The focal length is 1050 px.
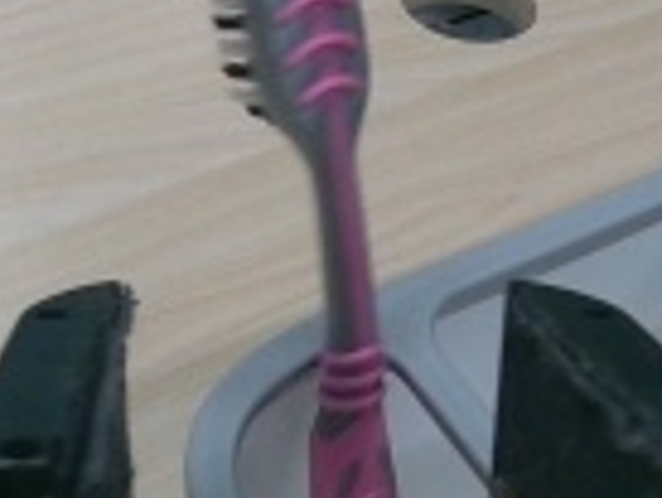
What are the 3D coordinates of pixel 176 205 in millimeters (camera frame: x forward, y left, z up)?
(310, 46, 13)

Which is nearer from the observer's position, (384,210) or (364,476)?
(364,476)

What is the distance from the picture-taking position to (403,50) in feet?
1.220

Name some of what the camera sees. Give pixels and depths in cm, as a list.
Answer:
- toothbrush [345, 311]: 13.0 cm

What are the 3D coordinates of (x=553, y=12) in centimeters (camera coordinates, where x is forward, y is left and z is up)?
(39.5, -8.0, 8.6)

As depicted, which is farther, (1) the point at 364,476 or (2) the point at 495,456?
(1) the point at 364,476

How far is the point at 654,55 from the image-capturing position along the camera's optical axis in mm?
383

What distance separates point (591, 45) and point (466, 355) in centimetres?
26.1

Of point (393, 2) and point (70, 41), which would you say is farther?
point (393, 2)

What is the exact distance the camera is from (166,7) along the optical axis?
14.81 inches

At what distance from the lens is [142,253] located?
0.295 metres

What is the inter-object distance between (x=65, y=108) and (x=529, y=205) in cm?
14.9

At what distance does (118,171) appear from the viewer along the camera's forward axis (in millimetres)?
317

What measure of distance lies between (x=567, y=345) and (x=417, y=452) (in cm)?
5.6

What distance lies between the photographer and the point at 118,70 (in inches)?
13.78

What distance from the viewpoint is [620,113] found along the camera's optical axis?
0.359 m

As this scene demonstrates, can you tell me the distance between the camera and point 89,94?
1.114ft
